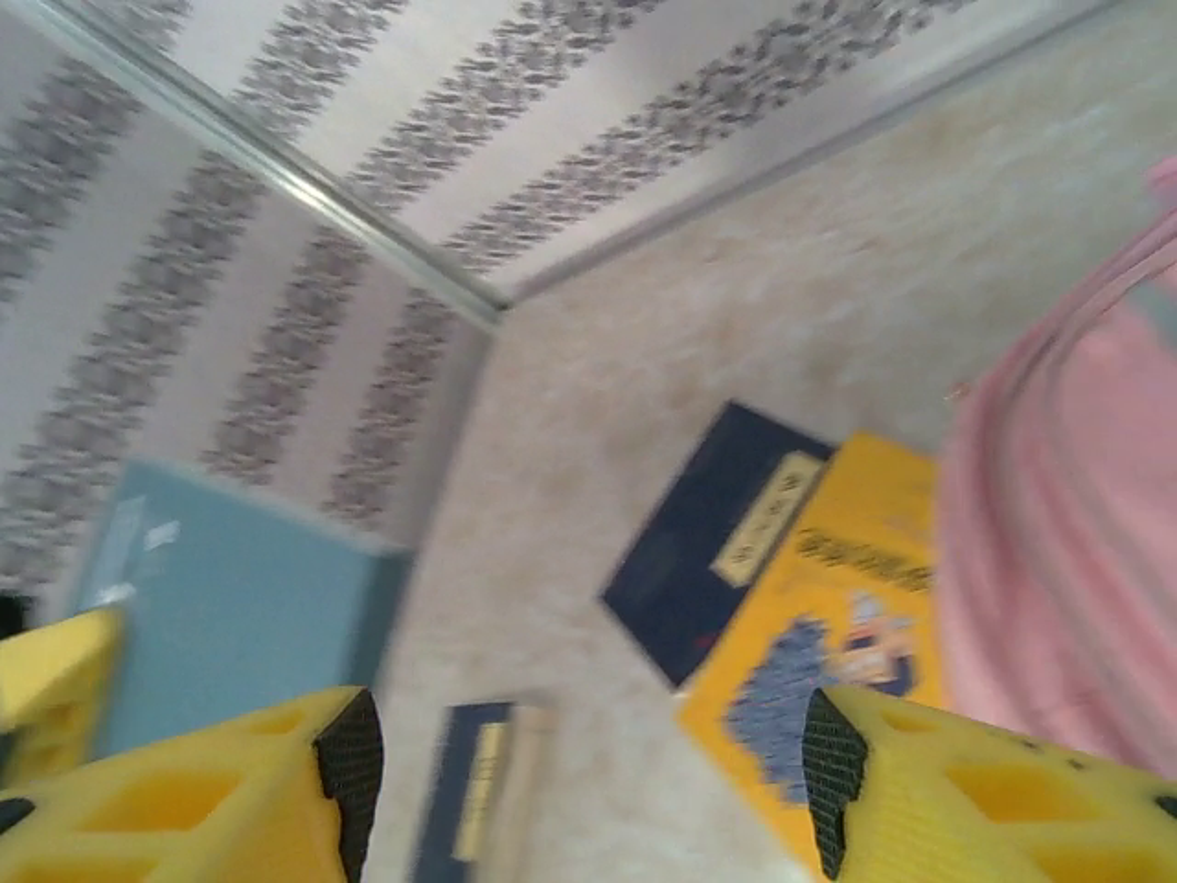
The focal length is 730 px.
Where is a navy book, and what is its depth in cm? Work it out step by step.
Location: (734, 534)
Endpoints: (640, 645), (782, 426)
Apparent size = √((782 - 640)² + (645 - 426)²) = 261 px
Real size ≈ 17.9 cm
Depth = focal length × real size / apparent size = 730 × 17.9 / 261 = 50.1 cm
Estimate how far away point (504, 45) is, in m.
0.628
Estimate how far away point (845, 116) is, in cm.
59.5
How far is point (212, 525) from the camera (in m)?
0.212
